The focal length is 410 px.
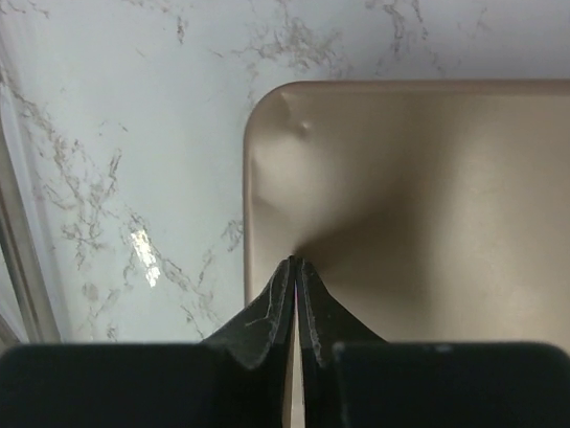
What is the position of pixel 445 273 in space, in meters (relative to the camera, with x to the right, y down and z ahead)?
(0.055, 0.021, 0.139)

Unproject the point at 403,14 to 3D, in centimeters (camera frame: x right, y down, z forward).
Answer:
(5.4, -9.1, 18.2)

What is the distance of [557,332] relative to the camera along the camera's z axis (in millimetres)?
134

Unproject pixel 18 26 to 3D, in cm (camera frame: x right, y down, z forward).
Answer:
(-15.6, -11.0, 24.3)

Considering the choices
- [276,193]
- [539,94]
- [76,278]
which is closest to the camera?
[539,94]

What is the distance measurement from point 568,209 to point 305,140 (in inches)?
3.44

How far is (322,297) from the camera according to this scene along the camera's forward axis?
106mm

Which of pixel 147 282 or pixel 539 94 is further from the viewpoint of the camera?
pixel 147 282

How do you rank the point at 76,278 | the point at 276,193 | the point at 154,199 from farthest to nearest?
1. the point at 76,278
2. the point at 154,199
3. the point at 276,193

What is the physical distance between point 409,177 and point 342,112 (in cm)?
3.1

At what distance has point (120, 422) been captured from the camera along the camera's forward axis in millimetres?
31

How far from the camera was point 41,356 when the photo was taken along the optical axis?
0.035 m

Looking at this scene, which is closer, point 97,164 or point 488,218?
point 488,218

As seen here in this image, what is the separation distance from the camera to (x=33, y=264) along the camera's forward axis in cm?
26.7

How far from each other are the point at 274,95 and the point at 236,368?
11.7 centimetres

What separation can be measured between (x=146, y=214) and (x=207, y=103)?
76mm

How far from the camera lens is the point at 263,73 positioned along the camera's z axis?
0.679 feet

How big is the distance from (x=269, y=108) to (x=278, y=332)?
8.4cm

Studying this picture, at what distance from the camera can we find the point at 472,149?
128mm

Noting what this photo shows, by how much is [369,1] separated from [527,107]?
9.8 centimetres

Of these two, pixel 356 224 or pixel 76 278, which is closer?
pixel 356 224

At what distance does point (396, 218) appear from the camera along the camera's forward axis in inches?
5.48

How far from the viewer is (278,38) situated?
0.659ft
